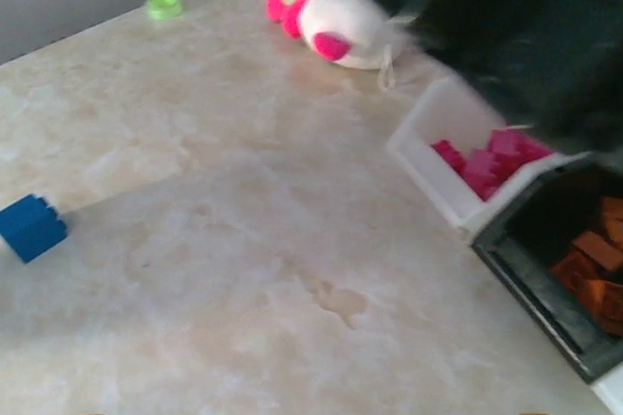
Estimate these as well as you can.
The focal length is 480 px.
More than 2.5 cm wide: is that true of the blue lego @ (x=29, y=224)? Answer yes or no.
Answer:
yes
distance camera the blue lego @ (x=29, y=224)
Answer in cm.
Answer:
Seen from the camera, the blue lego @ (x=29, y=224) lies at a depth of 36.5 cm.
